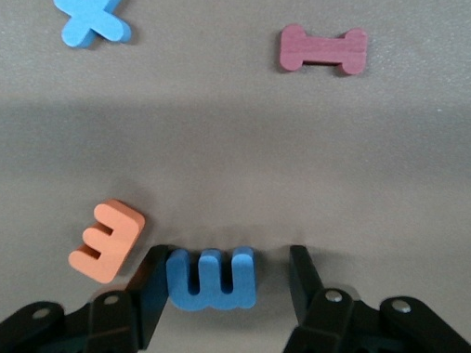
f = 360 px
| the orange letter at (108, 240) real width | 20mm |
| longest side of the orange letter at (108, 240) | 34mm |
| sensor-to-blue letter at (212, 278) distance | 144mm |
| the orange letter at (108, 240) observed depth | 147mm |
